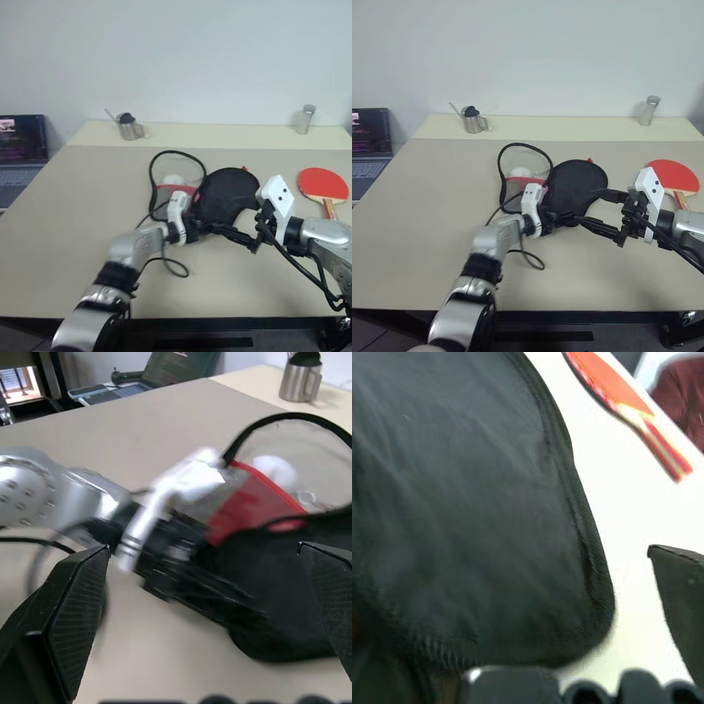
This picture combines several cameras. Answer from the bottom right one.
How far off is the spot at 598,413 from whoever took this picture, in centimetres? About 36.1cm.
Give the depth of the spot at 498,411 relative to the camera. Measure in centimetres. 23.8cm or so.
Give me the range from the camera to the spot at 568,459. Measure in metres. 0.243m or so.
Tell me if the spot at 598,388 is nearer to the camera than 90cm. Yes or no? yes
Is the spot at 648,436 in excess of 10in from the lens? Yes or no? yes
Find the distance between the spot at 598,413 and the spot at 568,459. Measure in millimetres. Looks like 157mm.
